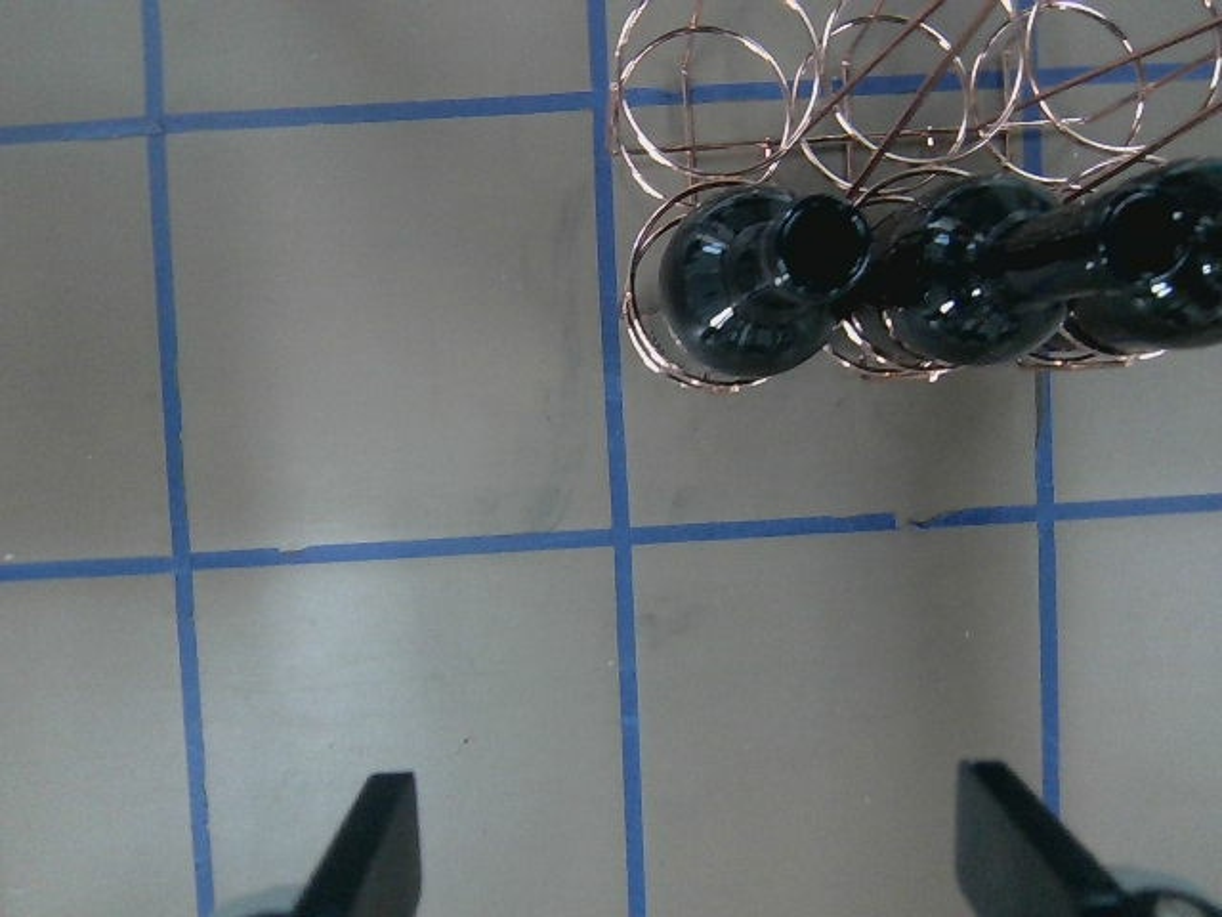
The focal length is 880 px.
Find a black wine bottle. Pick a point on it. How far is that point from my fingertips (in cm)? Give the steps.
Where the fingertips would meet: at (681, 784), depth: about 16.0 cm
Black wine bottle: at (760, 266), depth: about 24.4 cm
Ahead = object depth - fingertip depth = 24.4 - 16.0 = 8.4 cm
Right of the fingertips: about 2.7 cm
Down from the fingertips: about -11.2 cm
Straight-line distance = sqrt(ahead^2 + right^2 + down^2) = sqrt(8.4^2 + 2.7^2 + (-11.2)^2) = 14.3 cm
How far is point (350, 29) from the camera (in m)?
0.477
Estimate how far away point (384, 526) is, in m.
0.489
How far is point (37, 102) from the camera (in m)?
0.476
